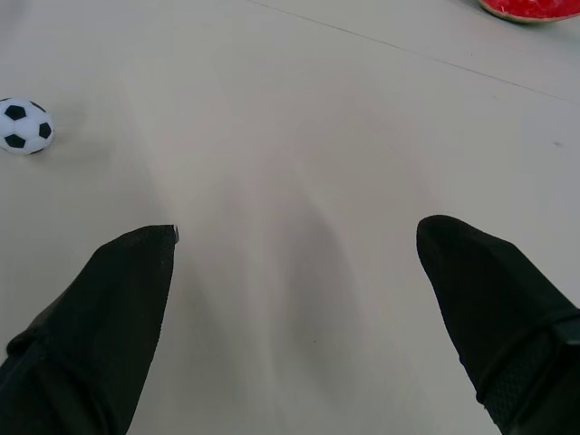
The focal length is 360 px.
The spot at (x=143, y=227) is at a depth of 9 centimetres.
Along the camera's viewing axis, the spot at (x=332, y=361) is 12 centimetres out.
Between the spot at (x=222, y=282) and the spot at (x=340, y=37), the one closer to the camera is the spot at (x=222, y=282).
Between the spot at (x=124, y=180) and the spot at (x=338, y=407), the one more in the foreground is the spot at (x=338, y=407).
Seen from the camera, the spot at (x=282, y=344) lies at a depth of 12 centimetres.
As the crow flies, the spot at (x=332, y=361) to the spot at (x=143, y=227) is 8 centimetres.
